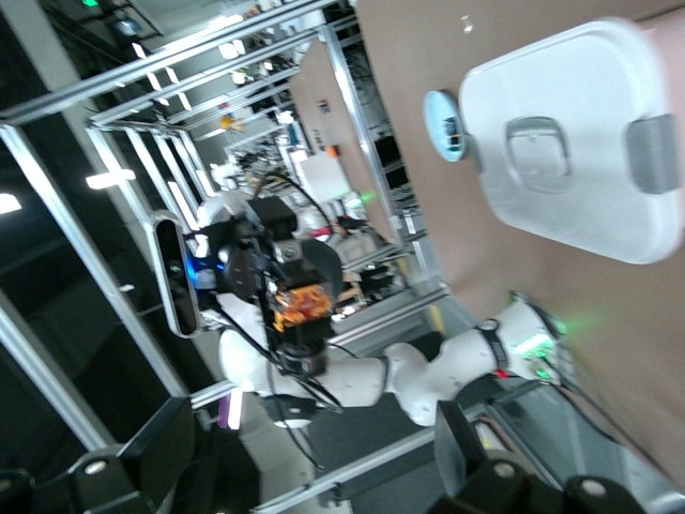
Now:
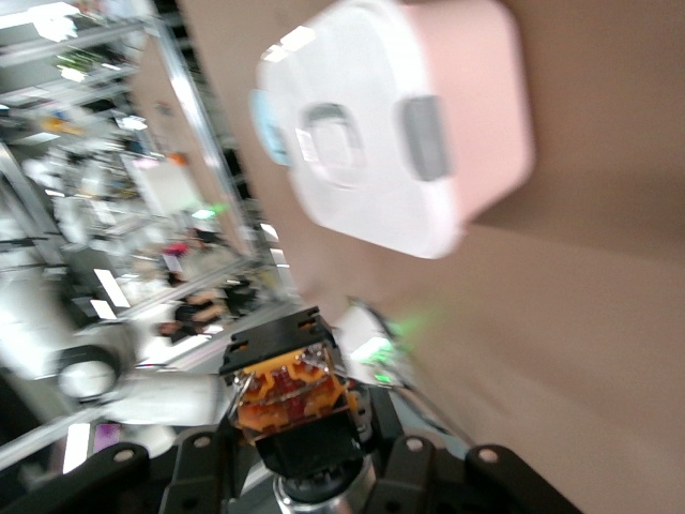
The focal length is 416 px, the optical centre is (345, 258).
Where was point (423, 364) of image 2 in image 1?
[592, 366]
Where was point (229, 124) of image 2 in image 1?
[392, 121]
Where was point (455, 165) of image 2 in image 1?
[681, 179]
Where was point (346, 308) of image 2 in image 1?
[507, 302]
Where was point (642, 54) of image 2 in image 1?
out of view
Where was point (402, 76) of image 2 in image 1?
[639, 98]
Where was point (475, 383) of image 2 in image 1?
[660, 393]
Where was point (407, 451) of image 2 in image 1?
on the gripper
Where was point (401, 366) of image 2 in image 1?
[563, 365]
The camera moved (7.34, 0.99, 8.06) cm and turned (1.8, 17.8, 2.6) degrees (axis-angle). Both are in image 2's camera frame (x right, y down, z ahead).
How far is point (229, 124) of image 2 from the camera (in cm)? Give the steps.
Match in image 1: (392, 121)
Lens distortion: small
Without the rotation = (392, 121) rotated by (-1.8, -17.8, -2.6) degrees = (256, 134)
Shift in x = 256 - 229 = 27 px
Pixels from centre = 256 - 345 = -89 px
Depth = (focal length × move right - pixels from centre × move ahead) / shift = (416 × 7.34 - (-89) × 8.06) / 27 = (3053.44 - (-717.34)) / 27 = 3770.78 / 27 = 139.7 cm
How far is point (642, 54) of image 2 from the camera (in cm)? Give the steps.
Match in image 1: out of view, so can't triangulate
Depth by eye ≈ 30.6 cm
